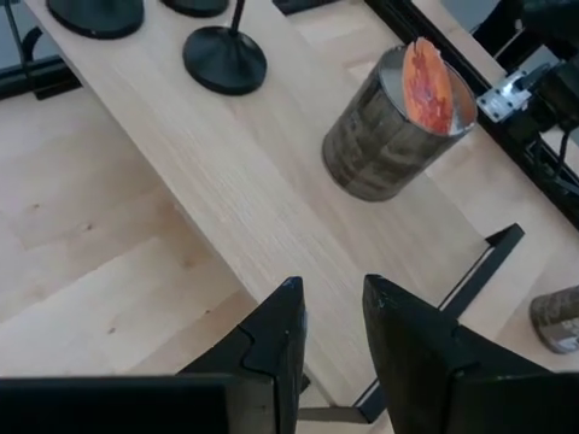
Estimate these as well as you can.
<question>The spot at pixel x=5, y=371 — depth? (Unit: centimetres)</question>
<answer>30.5</answer>
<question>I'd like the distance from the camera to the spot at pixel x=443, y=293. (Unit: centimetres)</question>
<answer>29.4</answer>
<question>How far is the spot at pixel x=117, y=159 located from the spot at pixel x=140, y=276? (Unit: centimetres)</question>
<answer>13.0</answer>
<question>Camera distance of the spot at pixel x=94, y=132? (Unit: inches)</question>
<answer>16.4</answer>
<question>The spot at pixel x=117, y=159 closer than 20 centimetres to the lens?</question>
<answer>Nope.</answer>
